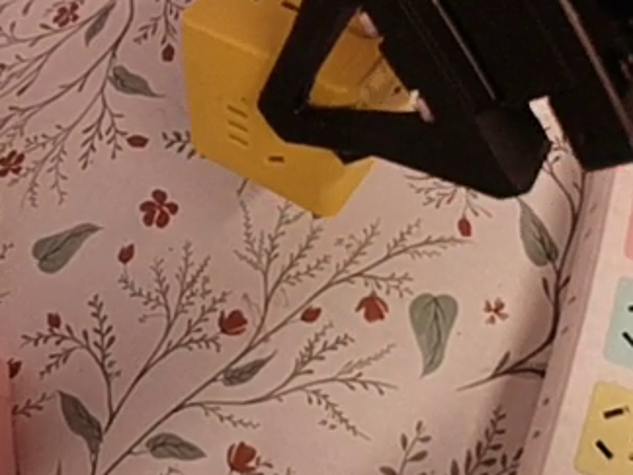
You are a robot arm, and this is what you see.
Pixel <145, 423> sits 248 millimeters from the camera.
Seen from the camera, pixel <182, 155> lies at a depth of 291 millimeters.
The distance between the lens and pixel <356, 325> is 260 millimeters.
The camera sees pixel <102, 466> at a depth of 241 millimeters.
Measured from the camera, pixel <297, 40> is 158 millimeters away.
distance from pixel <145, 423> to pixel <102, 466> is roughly 25 millimeters
